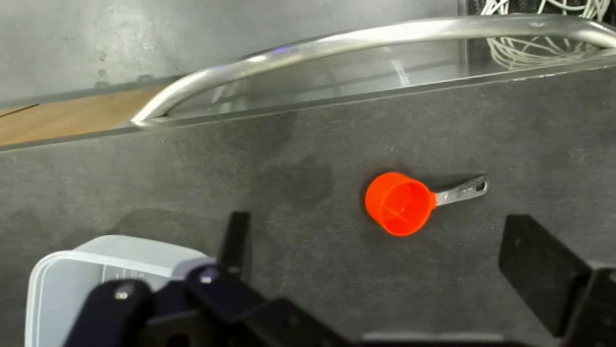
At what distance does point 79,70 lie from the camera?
1.226m

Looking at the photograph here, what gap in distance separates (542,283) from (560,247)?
1.2 centimetres

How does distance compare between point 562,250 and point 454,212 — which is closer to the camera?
point 562,250

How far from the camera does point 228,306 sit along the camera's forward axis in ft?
0.328

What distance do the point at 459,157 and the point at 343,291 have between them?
18.1 cm

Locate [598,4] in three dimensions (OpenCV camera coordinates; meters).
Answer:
(0.737, -0.429, 1.192)

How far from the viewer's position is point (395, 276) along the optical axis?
0.477 m

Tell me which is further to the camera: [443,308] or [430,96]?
[443,308]

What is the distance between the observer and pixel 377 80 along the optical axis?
0.475 m

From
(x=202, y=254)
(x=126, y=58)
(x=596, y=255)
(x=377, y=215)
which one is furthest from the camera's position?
(x=126, y=58)

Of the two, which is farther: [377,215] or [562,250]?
[377,215]

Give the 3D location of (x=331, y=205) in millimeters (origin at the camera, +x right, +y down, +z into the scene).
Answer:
(23, 32, 451)

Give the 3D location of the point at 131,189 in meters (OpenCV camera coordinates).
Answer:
(-0.173, 0.015, 0.442)

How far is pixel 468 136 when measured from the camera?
17.06 inches

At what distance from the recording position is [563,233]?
1.529 feet

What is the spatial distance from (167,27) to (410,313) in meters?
1.004

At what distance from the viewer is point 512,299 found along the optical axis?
0.488 m

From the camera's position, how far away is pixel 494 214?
0.458 m

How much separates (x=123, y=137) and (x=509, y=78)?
359mm

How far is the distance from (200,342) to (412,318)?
1.379 ft

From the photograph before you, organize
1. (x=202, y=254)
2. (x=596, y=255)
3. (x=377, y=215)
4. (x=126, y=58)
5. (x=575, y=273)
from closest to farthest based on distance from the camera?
1. (x=575, y=273)
2. (x=377, y=215)
3. (x=202, y=254)
4. (x=596, y=255)
5. (x=126, y=58)

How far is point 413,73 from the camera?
479 millimetres

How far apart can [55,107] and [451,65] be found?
903 millimetres
